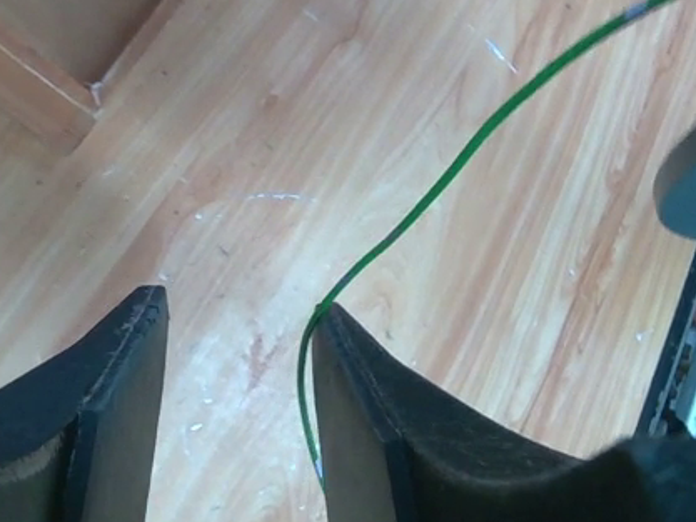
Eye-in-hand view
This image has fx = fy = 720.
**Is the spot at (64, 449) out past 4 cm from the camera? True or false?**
true

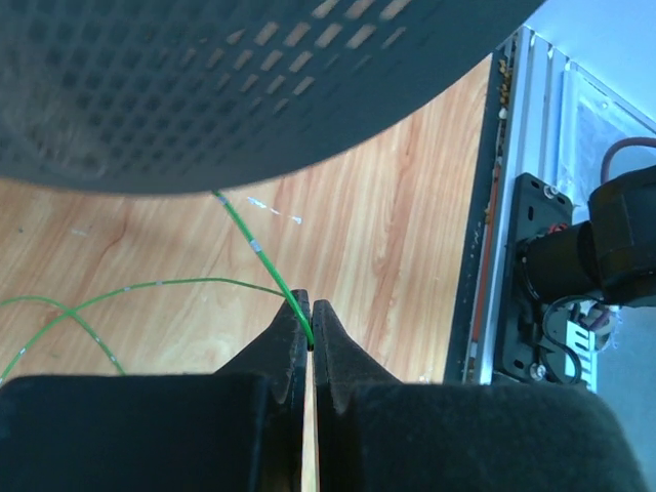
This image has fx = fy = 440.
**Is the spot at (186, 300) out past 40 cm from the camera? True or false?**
false

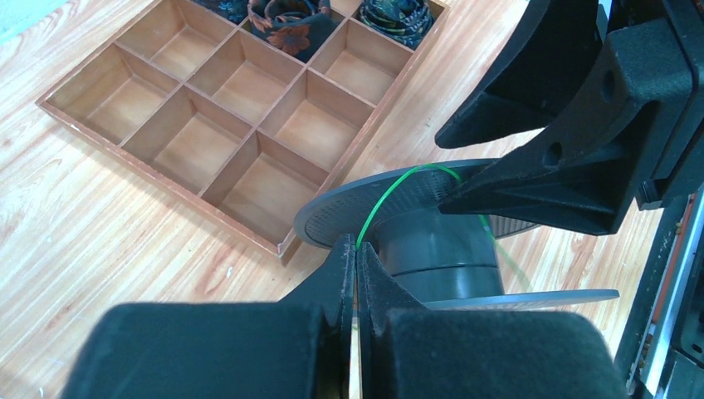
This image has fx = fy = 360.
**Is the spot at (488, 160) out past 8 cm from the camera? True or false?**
true

